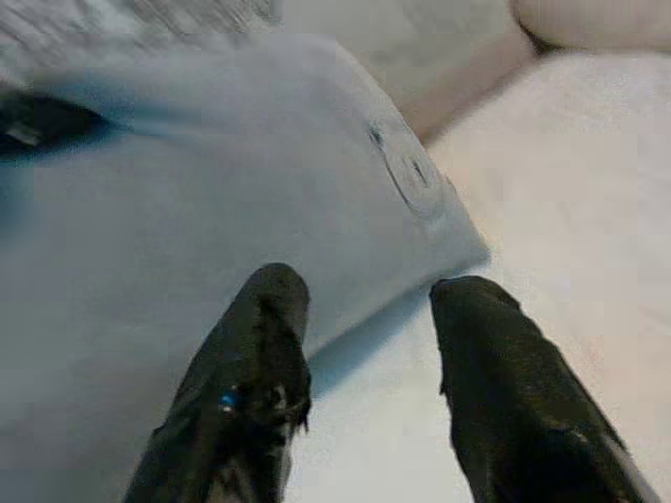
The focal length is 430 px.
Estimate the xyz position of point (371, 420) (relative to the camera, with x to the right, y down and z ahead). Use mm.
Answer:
(22, 111, 270)

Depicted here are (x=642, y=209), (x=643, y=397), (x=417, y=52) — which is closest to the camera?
(x=643, y=397)

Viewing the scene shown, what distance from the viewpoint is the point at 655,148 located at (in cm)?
49.8

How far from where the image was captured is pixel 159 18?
344mm

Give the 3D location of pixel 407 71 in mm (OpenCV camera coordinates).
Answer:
(91, -227, 545)

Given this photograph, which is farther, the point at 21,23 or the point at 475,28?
the point at 475,28

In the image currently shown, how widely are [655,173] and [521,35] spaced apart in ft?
1.496

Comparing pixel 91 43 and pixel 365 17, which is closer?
pixel 91 43

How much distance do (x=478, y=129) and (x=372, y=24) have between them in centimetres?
22.6

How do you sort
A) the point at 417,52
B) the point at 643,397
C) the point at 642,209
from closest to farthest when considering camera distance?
the point at 643,397 → the point at 642,209 → the point at 417,52

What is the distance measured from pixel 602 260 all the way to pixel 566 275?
38 mm

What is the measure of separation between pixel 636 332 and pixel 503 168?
27.2 cm

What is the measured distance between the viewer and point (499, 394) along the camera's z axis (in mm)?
63

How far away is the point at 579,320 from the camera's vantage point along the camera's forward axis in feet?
1.011

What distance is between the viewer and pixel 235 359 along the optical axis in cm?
6.4

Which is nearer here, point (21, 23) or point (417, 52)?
point (21, 23)

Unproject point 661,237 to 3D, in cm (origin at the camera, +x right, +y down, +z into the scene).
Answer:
(28.4, -0.9, 36.8)

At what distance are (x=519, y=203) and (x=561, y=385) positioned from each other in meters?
0.417

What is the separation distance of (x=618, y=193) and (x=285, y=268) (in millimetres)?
458

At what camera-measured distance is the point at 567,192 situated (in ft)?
1.475

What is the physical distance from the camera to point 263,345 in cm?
7.0

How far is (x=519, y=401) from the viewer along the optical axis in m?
0.060

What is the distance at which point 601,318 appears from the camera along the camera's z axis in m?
0.307
